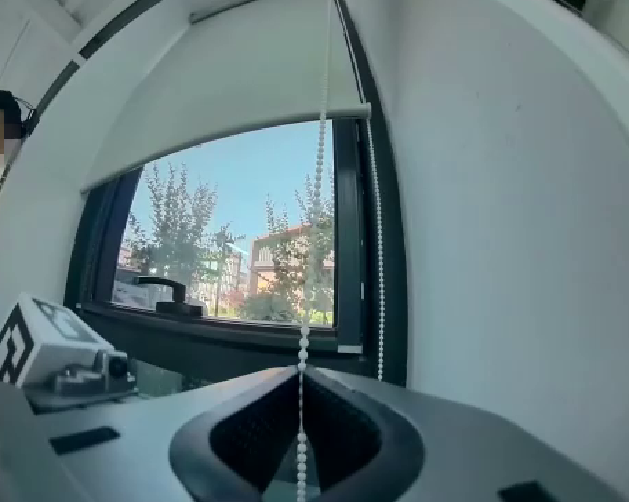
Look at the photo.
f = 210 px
Out of the spot at (x=377, y=189) and the spot at (x=124, y=313), which one is the farther away? Answer: spot at (x=124, y=313)
Camera-to-spot at (x=128, y=200) range (inches)? Answer: 18.3
Report the depth value at the spot at (x=333, y=341). Report lengths in inches. Answer: 10.1
Calculate the distance from the spot at (x=377, y=189) to the spot at (x=124, y=313). Report lengths in inches. Answer: 20.0
What's the distance to the spot at (x=345, y=265) from the camera position (inches)? Answer: 11.1
Tell me how far it is between the spot at (x=333, y=341) and the spot at (x=295, y=350). Report lengths in inches. Answer: 2.1
